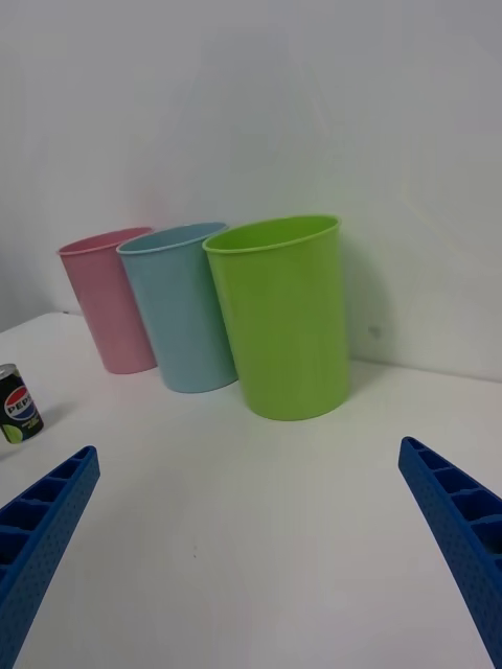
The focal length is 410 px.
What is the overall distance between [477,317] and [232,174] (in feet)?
1.253

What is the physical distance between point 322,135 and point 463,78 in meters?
0.158

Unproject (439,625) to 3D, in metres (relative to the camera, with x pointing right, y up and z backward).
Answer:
(0.133, -0.198, -0.279)

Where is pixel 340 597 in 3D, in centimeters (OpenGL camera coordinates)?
(7.1, -19.7, -30.7)

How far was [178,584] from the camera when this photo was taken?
34.4cm

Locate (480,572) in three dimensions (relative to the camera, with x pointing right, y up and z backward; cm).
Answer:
(5.4, -5.4, -9.3)

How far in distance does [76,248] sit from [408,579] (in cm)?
70.7

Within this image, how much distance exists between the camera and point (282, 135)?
529 millimetres

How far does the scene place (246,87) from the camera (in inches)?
20.79

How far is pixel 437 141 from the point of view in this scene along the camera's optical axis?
17.10 inches

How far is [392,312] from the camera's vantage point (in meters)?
0.553

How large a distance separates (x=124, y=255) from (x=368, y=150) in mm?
327

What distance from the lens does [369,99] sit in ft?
1.491

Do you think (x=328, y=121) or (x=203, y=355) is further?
(x=203, y=355)

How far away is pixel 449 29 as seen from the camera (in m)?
0.389

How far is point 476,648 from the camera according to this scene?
0.266 m

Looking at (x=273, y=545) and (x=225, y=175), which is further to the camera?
(x=225, y=175)

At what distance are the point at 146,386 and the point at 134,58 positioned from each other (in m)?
0.505

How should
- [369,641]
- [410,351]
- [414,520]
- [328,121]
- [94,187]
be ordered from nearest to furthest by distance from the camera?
[369,641]
[414,520]
[328,121]
[410,351]
[94,187]

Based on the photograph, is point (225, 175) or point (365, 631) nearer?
point (365, 631)

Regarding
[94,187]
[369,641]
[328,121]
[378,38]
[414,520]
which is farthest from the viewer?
[94,187]

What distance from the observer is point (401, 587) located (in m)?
0.305

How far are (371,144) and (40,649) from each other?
1.907 feet
